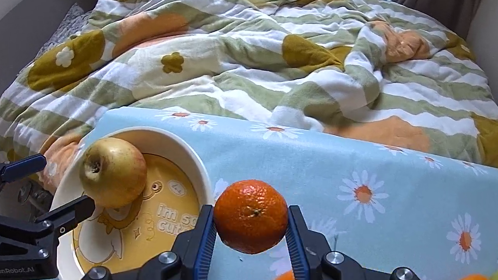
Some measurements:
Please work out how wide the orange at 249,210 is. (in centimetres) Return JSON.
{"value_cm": 3.3}
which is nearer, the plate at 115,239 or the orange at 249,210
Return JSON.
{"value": "orange"}
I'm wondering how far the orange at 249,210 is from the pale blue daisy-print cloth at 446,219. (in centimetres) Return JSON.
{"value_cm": 23.6}
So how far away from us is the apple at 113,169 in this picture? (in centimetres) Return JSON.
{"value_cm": 18.6}
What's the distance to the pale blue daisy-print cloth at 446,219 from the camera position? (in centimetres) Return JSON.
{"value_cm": 18.4}
